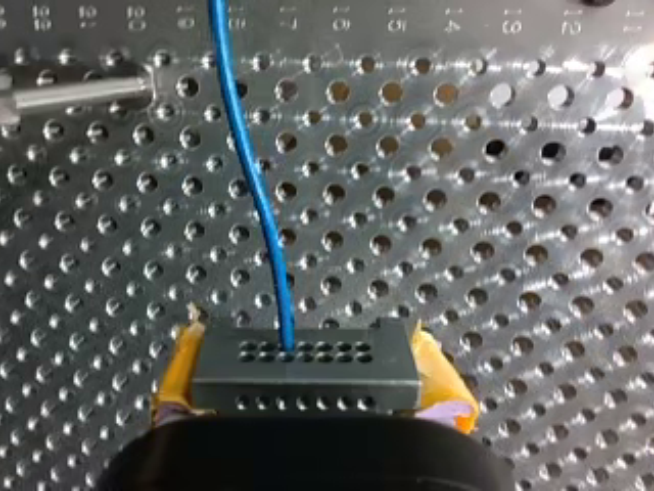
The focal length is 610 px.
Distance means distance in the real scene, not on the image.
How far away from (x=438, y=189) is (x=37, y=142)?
16.9 cm

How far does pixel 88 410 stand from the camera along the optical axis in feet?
0.995

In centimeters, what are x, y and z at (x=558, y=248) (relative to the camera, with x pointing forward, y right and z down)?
(24.5, 9.0, 0.1)

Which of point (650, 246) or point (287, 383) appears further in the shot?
point (650, 246)

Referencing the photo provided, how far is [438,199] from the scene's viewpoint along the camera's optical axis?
248 millimetres

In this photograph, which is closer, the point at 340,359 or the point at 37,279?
the point at 340,359

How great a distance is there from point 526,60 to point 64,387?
0.253 meters

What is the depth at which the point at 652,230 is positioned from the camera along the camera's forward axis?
238 mm

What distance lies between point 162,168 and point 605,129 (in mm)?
172

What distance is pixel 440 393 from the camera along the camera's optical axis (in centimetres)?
11.9

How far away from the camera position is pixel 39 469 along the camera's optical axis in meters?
0.316

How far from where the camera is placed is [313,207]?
0.253 m

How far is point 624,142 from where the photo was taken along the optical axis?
0.230 meters

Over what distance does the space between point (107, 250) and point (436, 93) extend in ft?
0.510

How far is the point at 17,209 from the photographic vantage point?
27.1cm

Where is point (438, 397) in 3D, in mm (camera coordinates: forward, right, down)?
(118, 21, 29)

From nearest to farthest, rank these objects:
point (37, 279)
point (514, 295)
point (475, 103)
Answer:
point (475, 103)
point (514, 295)
point (37, 279)
